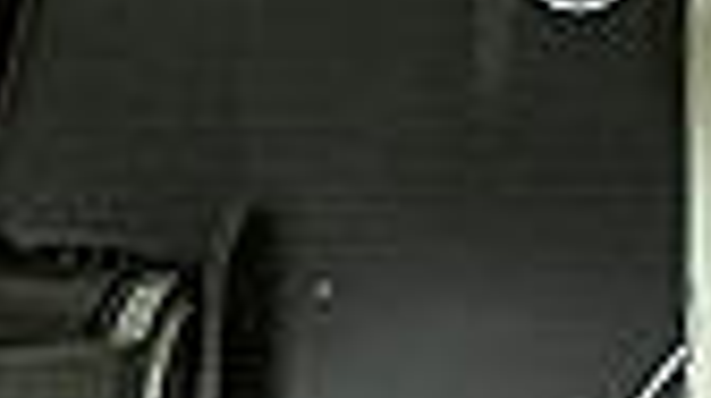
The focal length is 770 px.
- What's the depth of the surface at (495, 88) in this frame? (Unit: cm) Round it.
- ~43 centimetres.
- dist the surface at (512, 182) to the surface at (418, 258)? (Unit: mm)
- ~63 millimetres.
